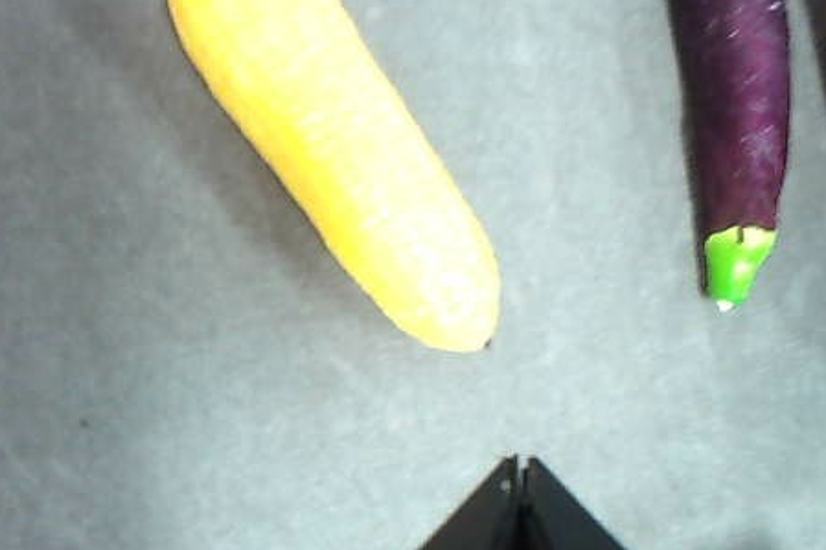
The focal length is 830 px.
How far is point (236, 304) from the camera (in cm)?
24.0
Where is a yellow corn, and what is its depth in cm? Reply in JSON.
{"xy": [332, 133], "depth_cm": 22.7}
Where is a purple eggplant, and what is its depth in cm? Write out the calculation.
Pixel: (727, 59)
Endpoints: (687, 96), (789, 83)
Apparent size = √((789 - 687)² + (96 - 83)²) = 103 px
Actual size ≈ 3.9 cm
Depth = focal length · actual size / apparent size = 830 · 3.9 / 103 = 31.4 cm
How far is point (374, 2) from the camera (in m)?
0.277
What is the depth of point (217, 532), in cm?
22.7
